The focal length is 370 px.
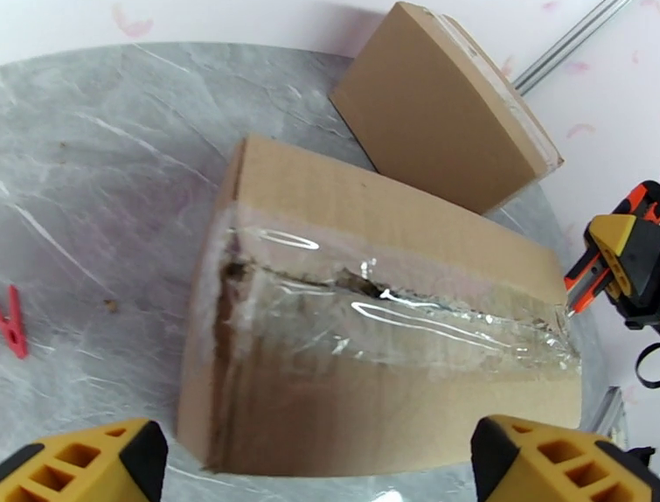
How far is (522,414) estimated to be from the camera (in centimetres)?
15.9

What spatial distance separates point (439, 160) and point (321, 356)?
28.8cm

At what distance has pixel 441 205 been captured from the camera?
0.622 feet

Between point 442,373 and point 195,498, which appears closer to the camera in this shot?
point 442,373

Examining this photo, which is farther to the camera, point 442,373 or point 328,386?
point 442,373

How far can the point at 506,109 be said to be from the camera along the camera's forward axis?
30.8 cm

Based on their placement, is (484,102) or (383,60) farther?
(383,60)

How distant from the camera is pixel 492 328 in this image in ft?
0.550

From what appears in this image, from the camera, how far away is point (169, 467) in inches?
8.11

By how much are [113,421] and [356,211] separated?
21.6cm

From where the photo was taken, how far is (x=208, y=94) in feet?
1.173

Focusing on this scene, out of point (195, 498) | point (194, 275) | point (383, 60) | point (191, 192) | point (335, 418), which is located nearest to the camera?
point (335, 418)

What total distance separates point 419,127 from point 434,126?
0.020 metres

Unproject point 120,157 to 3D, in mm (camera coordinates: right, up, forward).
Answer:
(-188, 85, 282)

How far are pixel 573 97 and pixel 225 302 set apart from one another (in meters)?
0.849

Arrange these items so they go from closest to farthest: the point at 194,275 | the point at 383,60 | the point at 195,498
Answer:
the point at 195,498, the point at 194,275, the point at 383,60

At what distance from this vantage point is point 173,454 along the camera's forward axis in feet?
0.696

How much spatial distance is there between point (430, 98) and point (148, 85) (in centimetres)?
29.5

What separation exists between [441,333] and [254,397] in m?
0.084

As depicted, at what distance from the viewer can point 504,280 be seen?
7.42 inches

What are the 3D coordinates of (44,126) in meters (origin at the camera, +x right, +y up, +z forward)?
(-0.275, 0.123, 0.252)

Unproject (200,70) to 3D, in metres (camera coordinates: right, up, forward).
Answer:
(-0.148, 0.210, 0.368)

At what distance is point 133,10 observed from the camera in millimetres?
295
